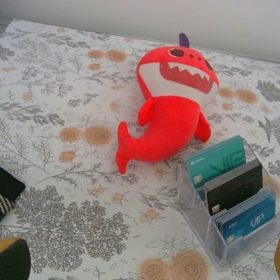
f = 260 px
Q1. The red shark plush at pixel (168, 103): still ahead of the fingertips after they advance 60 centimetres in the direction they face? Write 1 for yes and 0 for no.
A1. 0

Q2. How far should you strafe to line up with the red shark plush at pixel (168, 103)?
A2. Around 2.6 centimetres right.

